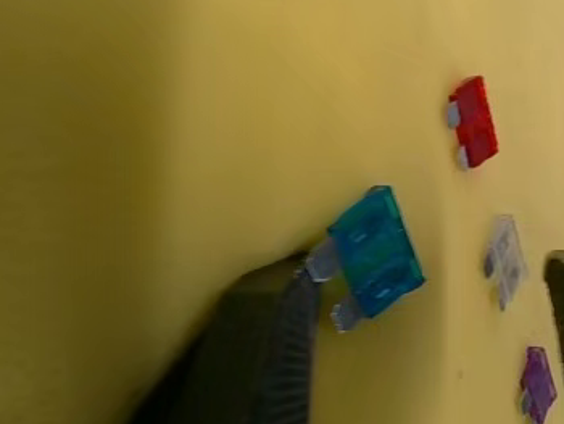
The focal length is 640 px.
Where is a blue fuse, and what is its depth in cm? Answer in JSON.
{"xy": [374, 253], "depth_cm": 9.9}
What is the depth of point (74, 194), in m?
0.062
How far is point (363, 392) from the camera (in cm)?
10.0
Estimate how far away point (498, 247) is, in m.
0.155
